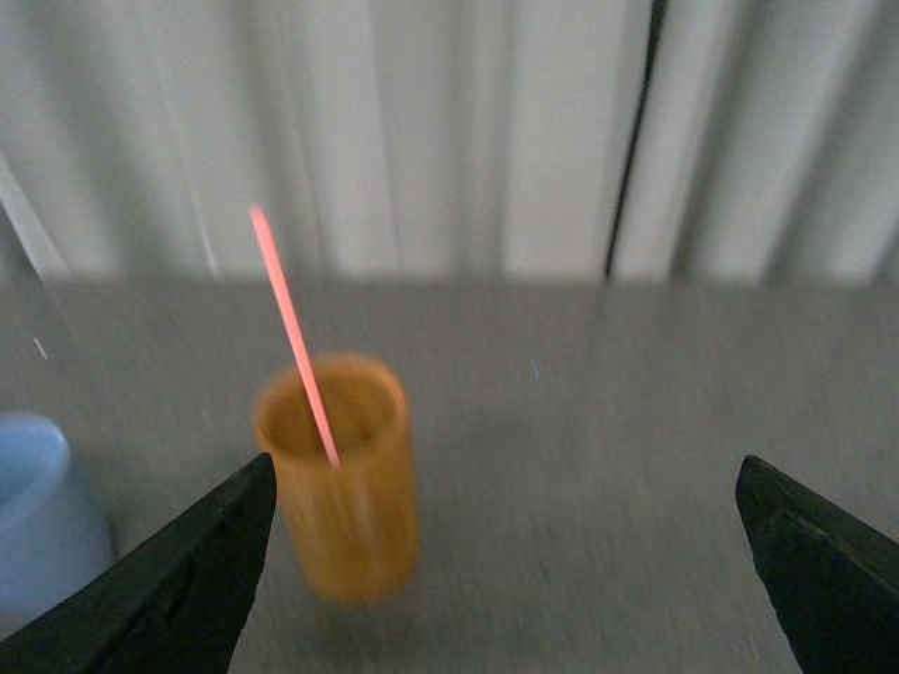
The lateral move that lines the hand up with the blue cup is 0.211 m left.
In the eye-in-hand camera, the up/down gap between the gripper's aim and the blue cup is 0.156 m down.
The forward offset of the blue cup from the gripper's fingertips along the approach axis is 0.120 m.
